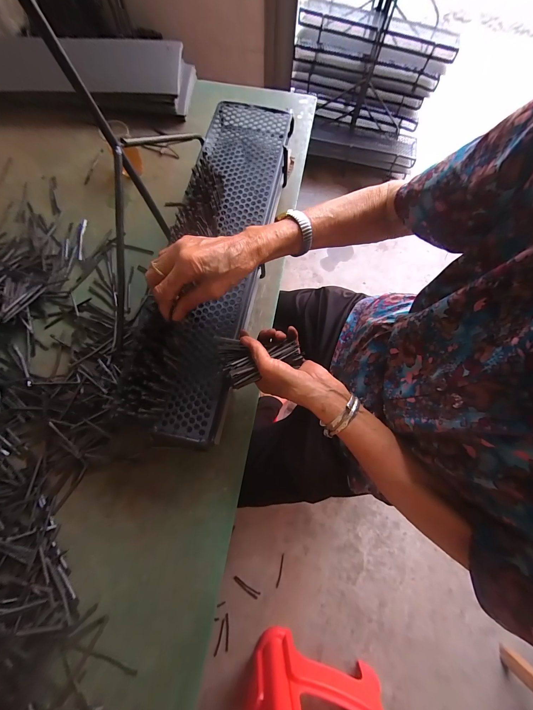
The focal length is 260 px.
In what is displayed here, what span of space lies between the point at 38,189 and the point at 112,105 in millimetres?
253

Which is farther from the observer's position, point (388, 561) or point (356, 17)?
point (356, 17)

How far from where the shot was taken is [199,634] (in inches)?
13.97

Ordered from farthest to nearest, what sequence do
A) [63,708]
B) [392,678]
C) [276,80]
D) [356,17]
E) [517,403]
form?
[276,80]
[356,17]
[392,678]
[63,708]
[517,403]

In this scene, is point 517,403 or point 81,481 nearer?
point 517,403

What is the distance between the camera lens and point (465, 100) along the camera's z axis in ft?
3.79

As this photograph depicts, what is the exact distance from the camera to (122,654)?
34.6 cm

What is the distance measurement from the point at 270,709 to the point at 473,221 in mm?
1104

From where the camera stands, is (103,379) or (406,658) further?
(406,658)

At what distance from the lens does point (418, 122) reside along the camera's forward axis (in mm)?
1247

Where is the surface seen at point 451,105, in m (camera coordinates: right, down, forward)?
(0.846, -1.138, 1.177)

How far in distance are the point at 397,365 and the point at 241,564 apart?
0.91 meters

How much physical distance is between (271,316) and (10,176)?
66.3 cm

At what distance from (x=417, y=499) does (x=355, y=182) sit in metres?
1.58

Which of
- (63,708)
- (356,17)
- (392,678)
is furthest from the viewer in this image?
(356,17)

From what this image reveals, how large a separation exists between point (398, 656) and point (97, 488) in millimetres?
1111

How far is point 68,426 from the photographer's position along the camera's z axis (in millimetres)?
411

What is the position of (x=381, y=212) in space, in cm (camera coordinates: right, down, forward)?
(15.4, -19.3, 34.9)

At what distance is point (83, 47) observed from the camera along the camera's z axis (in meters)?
0.59

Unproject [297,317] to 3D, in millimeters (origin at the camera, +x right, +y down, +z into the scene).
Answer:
(71, -86, 590)

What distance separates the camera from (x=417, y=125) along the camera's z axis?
1.26 m

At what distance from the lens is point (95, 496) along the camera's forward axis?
40.3 cm

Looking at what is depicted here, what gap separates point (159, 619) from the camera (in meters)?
0.36
